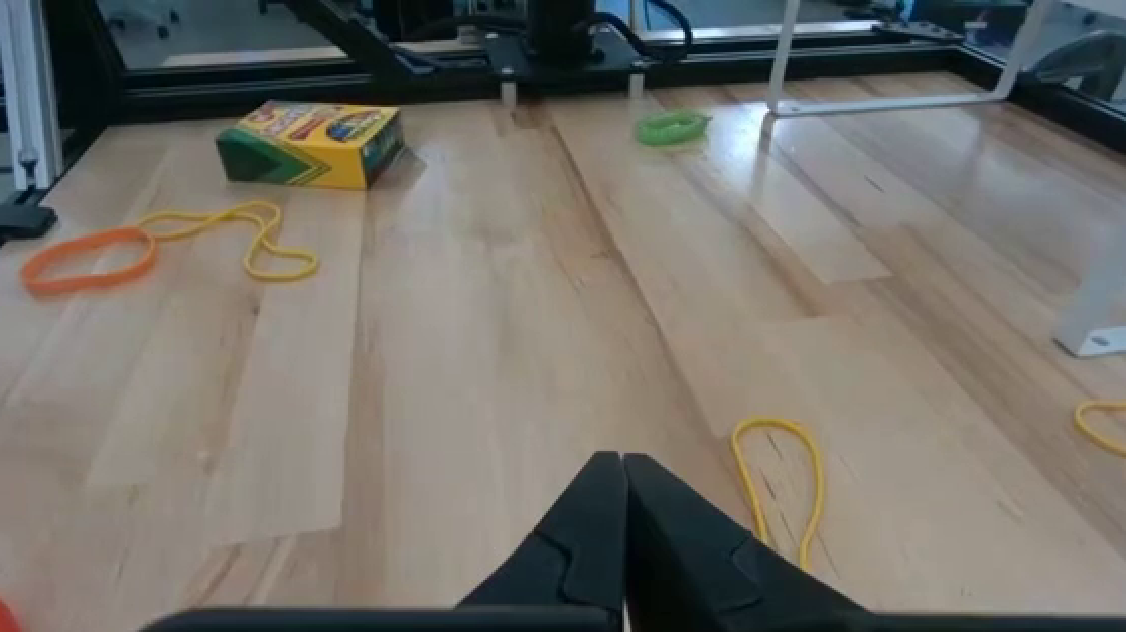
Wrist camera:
Q: What's the physical length of the box in centimetres? No need to be exact. Number only.
A: 11
